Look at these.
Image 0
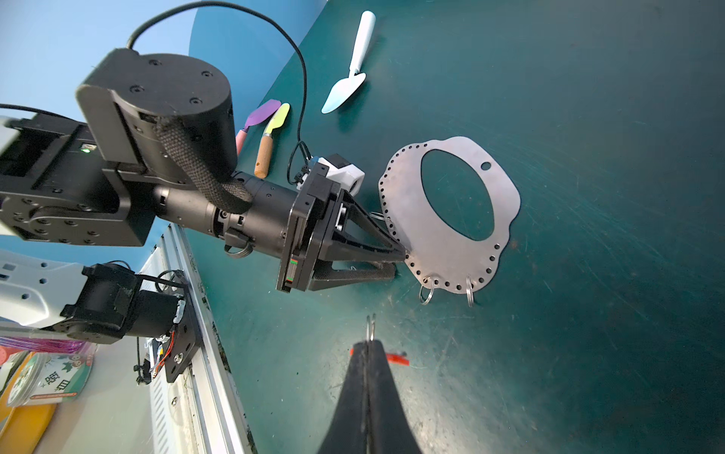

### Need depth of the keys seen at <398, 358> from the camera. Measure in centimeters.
21.2 centimeters

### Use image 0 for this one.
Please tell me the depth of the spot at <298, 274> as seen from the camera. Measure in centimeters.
20.1 centimeters

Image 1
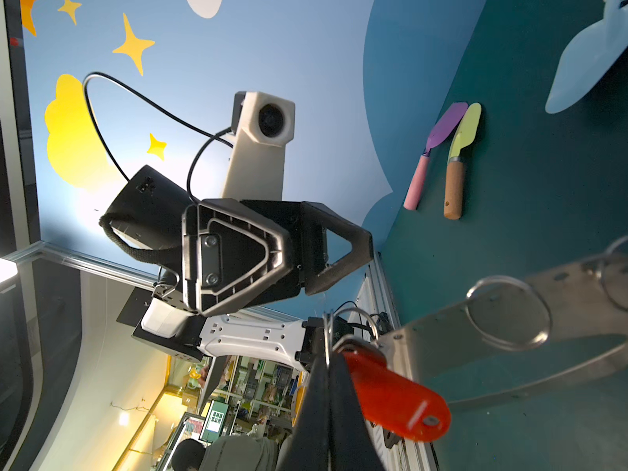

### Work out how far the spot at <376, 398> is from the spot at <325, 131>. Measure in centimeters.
58.8 centimeters

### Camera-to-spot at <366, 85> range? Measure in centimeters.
56.7 centimeters

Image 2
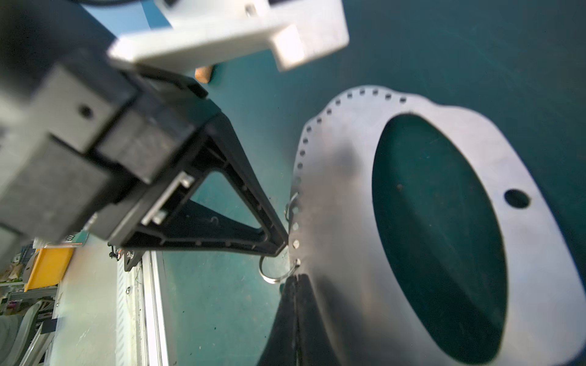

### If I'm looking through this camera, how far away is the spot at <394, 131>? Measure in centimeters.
13.9 centimeters

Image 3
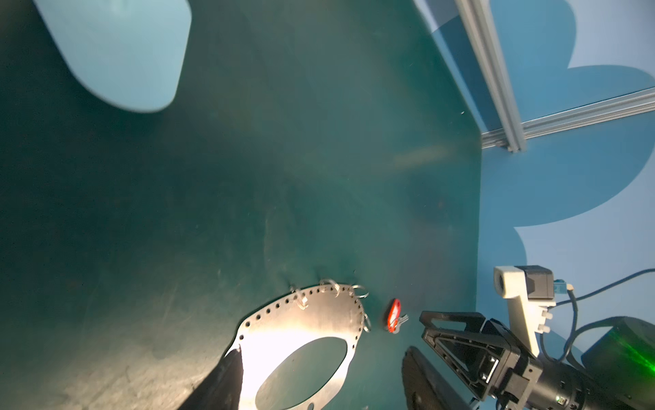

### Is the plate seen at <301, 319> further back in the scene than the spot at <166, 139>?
yes

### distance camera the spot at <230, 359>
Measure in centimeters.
8.7 centimeters

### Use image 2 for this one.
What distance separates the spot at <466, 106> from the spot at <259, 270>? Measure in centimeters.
18.5 centimeters

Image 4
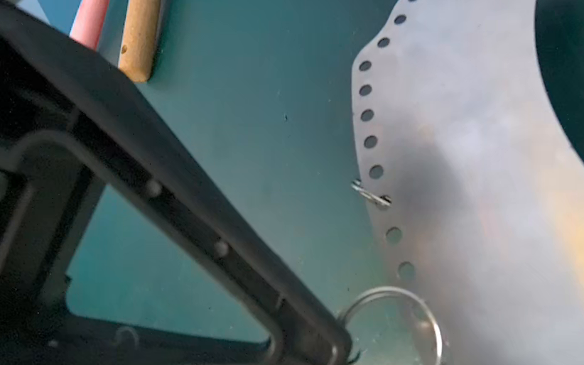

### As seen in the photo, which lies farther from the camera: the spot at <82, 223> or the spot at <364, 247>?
the spot at <364, 247>

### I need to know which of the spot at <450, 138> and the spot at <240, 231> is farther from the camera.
the spot at <450, 138>

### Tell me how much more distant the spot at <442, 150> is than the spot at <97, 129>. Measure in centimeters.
4.1 centimeters

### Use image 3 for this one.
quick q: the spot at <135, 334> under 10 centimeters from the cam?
no

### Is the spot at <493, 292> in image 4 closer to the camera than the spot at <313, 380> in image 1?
no

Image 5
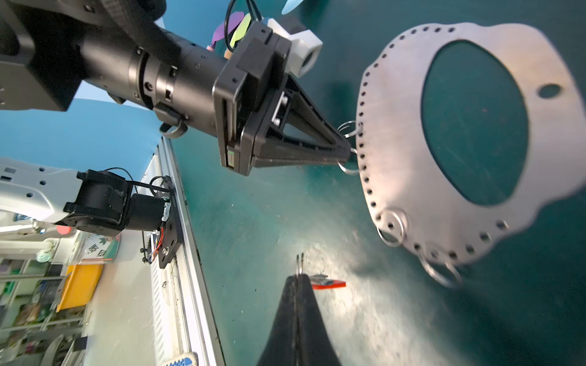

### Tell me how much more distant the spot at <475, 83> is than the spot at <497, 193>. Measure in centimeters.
2.1 centimeters

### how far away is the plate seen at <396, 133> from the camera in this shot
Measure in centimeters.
16.1 centimeters

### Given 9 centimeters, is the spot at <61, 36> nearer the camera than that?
no

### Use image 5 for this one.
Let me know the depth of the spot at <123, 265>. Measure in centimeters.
52.3 centimeters

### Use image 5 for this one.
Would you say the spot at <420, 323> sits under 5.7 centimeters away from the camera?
no

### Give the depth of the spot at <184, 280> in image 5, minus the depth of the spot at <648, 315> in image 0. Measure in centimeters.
16.8 centimeters

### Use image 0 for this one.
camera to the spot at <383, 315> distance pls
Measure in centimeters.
23.5 centimeters

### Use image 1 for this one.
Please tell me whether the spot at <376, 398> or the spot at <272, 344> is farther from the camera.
the spot at <272, 344>

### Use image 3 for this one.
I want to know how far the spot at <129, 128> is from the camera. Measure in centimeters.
13.3 centimeters

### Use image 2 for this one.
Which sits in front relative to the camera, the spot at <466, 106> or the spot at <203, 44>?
the spot at <203, 44>

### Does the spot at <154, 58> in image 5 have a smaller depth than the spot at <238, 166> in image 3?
yes

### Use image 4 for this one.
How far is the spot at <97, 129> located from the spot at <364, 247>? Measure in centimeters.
10.8 centimeters

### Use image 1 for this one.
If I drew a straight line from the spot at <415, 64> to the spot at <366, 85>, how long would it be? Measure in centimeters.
11.1 centimeters

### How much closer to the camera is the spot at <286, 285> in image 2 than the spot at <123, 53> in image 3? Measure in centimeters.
3.8 centimeters

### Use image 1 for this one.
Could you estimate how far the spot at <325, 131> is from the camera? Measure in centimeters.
61.6 centimeters

